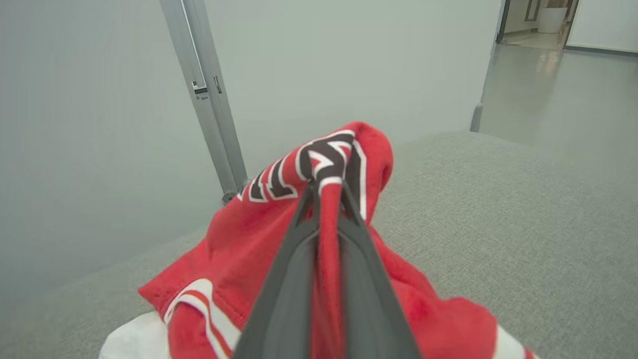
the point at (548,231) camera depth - 0.30 metres
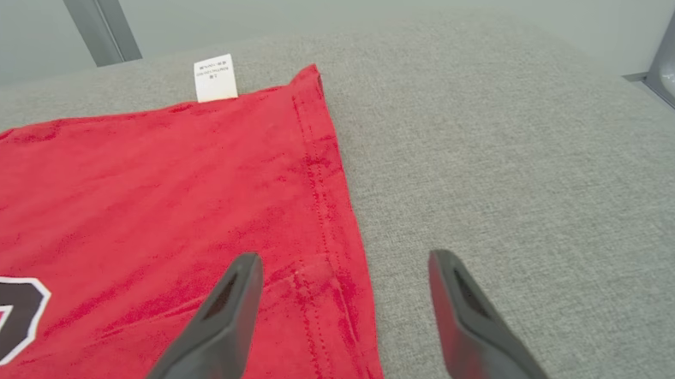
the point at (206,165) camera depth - 0.24 metres
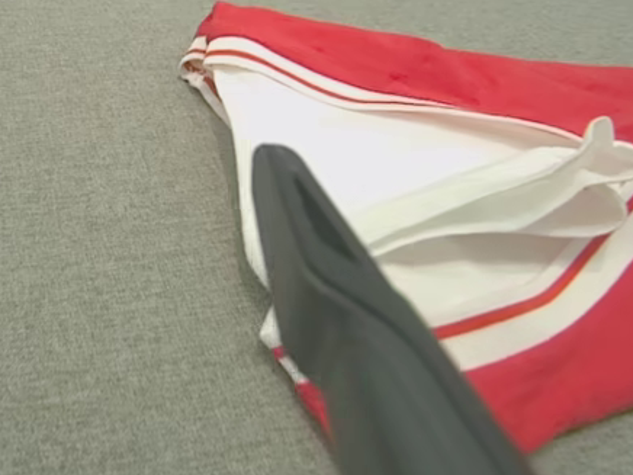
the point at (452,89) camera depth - 0.33 metres
